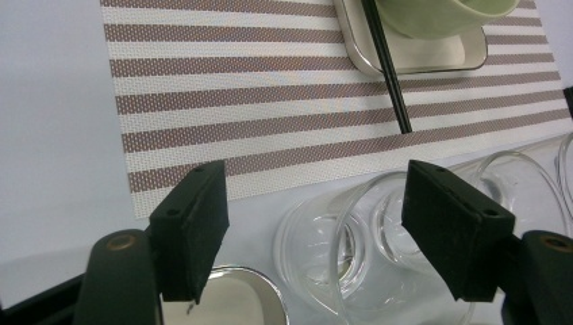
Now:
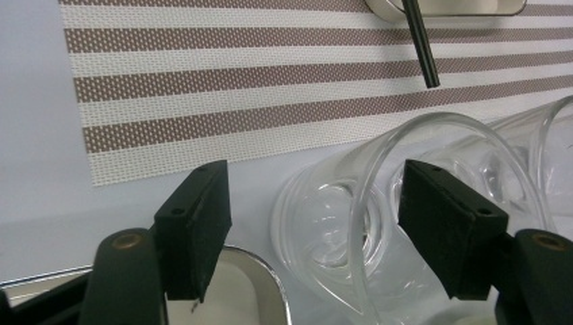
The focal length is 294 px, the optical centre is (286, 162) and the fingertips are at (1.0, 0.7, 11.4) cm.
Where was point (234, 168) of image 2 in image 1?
[244, 203]
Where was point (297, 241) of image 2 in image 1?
[295, 262]
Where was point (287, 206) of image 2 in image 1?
[287, 233]
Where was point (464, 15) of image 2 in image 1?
[433, 71]
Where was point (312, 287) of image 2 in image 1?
[308, 301]
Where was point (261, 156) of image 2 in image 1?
[264, 192]
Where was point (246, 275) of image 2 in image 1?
[254, 290]
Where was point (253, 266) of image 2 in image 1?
[259, 282]
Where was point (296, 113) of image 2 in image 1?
[294, 156]
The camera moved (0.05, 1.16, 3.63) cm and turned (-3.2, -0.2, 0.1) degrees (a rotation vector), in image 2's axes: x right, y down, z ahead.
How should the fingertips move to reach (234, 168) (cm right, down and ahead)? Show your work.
Same point in image 1: (244, 203)
Lens distortion: small
Without the rotation = (244, 203) rotated by (3.2, 0.2, -0.1) degrees = (245, 186)
Parallax in y = 186 − 168 = 18 px
Pixels from centre = 186 − 162 = 24 px
Depth = (focal length × move down − pixels from centre × move ahead) ÷ parallax = (294 × 1.16 − 24 × 3.63) ÷ 18 = (341.04 − 87.12) ÷ 18 = 253.92 ÷ 18 = 14.1 cm
Right of the camera = (x − centre x) × depth ÷ focal length = (234 − 286) × 14.1 ÷ 294 = -2.5 cm
Down from the camera = (y − centre y) × depth ÷ focal length = (168 − 162) × 14.1 ÷ 294 = 0.3 cm
From the fingertips = (right, down, depth) − fingertips = (-2.5, 0.3, 14.1) − (1.0, 0.7, 11.4) = (-3.5, -0.4, 2.7) cm
Between the fingers? no
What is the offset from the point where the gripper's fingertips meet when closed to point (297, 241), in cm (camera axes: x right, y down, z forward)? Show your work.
Same point in image 1: (295, 262)
Lens distortion: small
Without the rotation = (295, 262) rotated by (3.2, 0.2, -0.1) degrees = (296, 244)
Parallax in y = 244 − 241 = 3 px, too small to triangulate
Estimated depth ≈ 15.2 cm
Right of the camera = (x − centre x) × depth ÷ focal length = (297 − 286) × 15.2 ÷ 294 = 0.6 cm
Down from the camera = (y − centre y) × depth ÷ focal length = (241 − 162) × 15.2 ÷ 294 = 4.1 cm
From the fingertips = (right, down, depth) − fingertips = (0.6, 4.1, 15.2) − (1.0, 0.7, 11.4) = (-0.4, 3.4, 3.8) cm
Between the fingers? no
